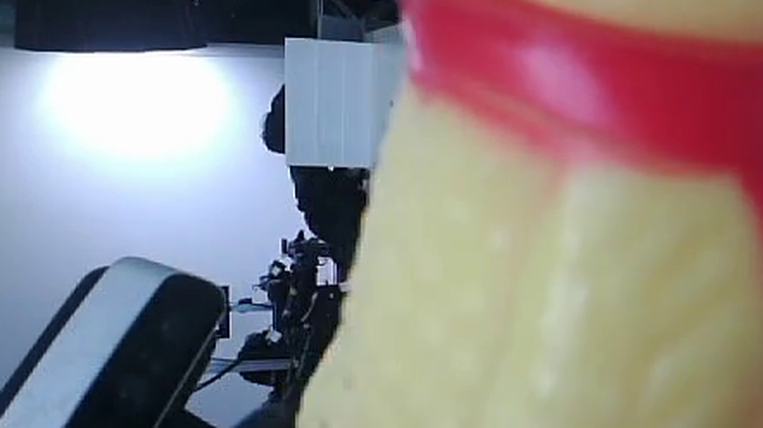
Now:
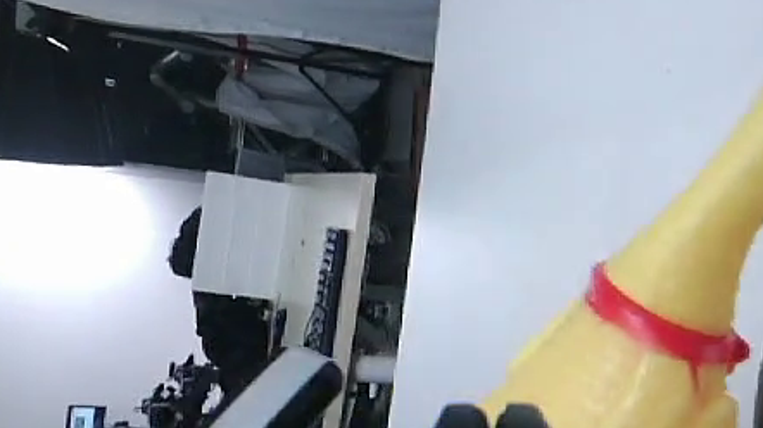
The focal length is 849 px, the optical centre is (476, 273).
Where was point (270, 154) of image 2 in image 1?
[350, 19]
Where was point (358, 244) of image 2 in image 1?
hidden
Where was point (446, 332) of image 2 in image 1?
hidden
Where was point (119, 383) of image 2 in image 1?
[235, 267]
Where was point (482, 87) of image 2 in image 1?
out of view
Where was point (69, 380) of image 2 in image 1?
[188, 268]
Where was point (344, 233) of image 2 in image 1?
hidden
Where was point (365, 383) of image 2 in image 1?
hidden
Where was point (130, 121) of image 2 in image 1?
[207, 0]
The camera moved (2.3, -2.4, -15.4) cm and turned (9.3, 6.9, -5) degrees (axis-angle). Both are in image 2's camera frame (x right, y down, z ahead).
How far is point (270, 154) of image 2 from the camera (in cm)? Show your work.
In image 1: (350, 19)
Lens distortion: small
Without the rotation = (350, 19) rotated by (-9.3, -6.9, 5) degrees = (266, 145)
Shift in y = 145 - 154 = -9 px, too small to triangulate
Depth by eye ≈ 527.3 cm
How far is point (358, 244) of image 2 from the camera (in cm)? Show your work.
In image 1: hidden, so can't triangulate
Depth by eye ≈ 153.4 cm
